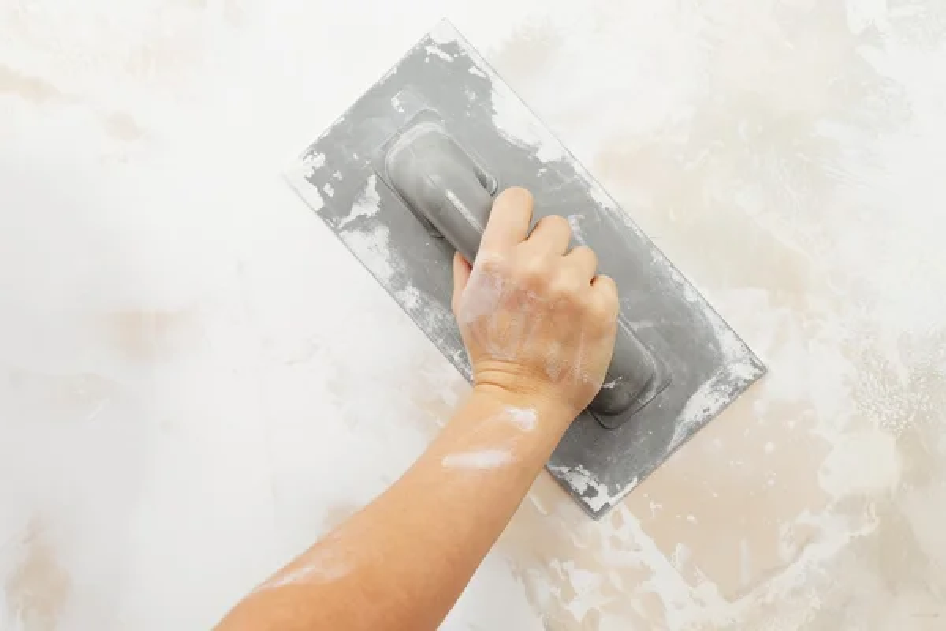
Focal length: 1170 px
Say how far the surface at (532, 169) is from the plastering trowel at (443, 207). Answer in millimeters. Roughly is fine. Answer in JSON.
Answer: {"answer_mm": 77}
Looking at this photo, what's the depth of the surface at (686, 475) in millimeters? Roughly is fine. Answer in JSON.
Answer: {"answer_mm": 688}
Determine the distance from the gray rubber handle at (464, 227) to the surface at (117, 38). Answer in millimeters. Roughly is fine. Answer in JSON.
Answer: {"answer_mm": 249}
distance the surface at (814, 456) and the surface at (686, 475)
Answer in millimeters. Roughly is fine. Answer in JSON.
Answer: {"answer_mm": 75}
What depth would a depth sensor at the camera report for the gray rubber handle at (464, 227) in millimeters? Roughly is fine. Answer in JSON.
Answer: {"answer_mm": 648}
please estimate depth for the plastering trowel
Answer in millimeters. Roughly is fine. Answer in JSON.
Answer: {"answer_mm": 648}
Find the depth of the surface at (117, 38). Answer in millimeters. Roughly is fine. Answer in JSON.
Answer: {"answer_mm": 707}
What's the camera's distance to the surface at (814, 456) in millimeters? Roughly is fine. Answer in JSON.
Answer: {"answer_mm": 684}
